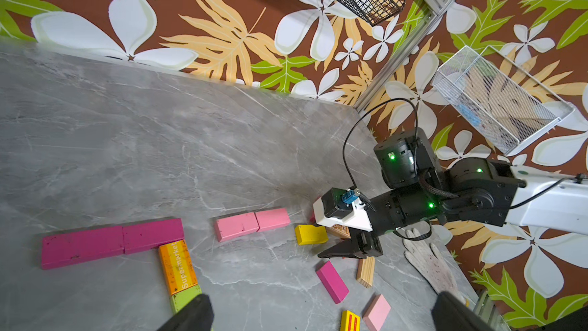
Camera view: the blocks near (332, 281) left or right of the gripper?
Right
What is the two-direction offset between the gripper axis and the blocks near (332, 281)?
Right 1.9 cm; down 23.5 cm
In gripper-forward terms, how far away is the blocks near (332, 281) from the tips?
21.0 cm
